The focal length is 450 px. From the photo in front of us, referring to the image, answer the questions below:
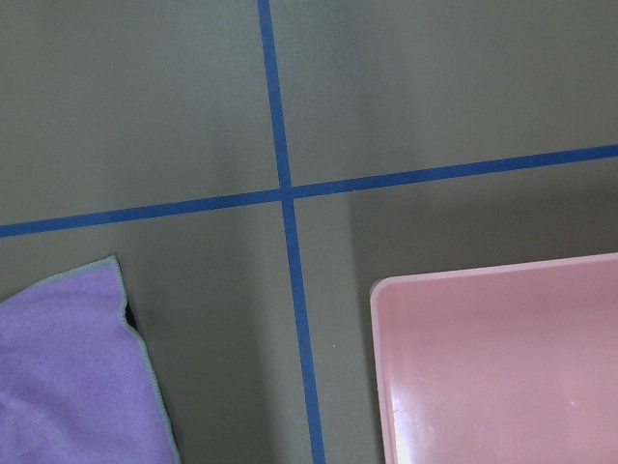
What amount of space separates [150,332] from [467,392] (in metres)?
0.266

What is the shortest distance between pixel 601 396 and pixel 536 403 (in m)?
0.052

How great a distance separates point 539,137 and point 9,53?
0.457m

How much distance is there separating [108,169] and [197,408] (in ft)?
0.703

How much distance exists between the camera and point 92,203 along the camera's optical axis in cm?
37.9

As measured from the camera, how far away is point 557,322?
0.359 meters

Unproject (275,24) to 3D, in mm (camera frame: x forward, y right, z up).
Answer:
(379, -29, 175)

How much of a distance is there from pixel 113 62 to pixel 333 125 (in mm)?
196

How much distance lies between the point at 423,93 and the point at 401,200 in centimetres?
9.2

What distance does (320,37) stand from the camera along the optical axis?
377 mm

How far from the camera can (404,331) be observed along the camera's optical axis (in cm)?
36.4

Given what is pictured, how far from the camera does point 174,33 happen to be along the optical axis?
1.251ft

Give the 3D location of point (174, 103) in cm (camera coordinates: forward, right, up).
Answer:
(37.9, -11.5, 10.8)

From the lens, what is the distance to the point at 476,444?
1.175ft

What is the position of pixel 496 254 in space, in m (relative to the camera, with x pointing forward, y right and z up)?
(0.366, 0.153, -0.020)

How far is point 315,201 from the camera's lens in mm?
373

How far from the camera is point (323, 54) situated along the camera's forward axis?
377 millimetres

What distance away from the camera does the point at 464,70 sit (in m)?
0.372
